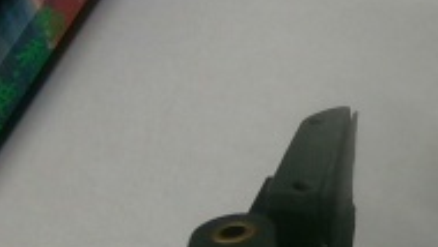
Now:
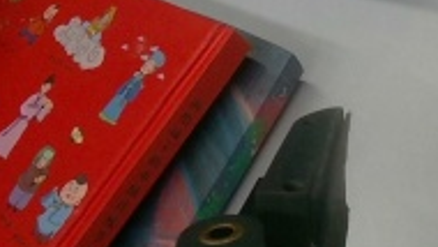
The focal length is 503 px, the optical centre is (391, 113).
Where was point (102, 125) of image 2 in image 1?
out of view
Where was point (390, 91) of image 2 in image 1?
out of view
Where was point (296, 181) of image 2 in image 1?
on the gripper
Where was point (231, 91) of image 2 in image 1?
out of view
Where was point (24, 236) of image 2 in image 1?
out of view
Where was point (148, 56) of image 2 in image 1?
out of view
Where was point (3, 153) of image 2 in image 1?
out of view
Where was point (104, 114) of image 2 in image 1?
out of view
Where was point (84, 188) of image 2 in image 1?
out of view
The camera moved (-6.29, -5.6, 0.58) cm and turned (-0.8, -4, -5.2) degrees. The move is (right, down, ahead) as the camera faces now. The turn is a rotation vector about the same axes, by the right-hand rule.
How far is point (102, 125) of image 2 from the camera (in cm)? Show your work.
In image 1: out of view, so can't triangulate
Depth ≈ 18.0 cm
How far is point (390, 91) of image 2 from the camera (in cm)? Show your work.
In image 1: out of view, so can't triangulate
Depth ≈ 20.0 cm
